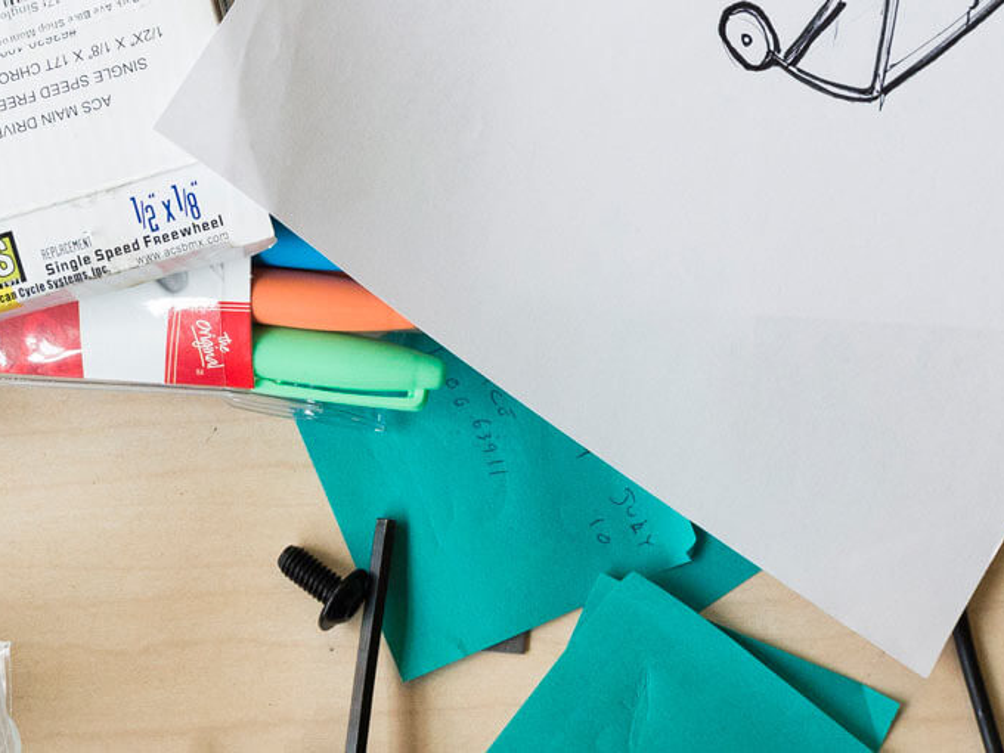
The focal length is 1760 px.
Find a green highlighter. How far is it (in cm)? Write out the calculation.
Location: (341, 368)
Opposite edges: (256, 359), (440, 381)
Apparent size = √((440 − 256)² + (381 − 359)²) = 185 px
Real size ≈ 4.3 cm
Distance = focal length × real size / apparent size = 1760 × 4.3 / 185 = 40.9 cm
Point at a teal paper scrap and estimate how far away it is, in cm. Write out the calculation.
Location: (485, 516)
Opposite edges: (313, 464), (727, 588)
Apparent size = √((727 − 313)² + (588 − 464)²) = 432 px
Real size ≈ 10.3 cm
Distance = focal length × real size / apparent size = 1760 × 10.3 / 432 = 42.0 cm
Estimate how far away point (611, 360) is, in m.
0.39
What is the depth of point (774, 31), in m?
0.39
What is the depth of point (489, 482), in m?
0.42
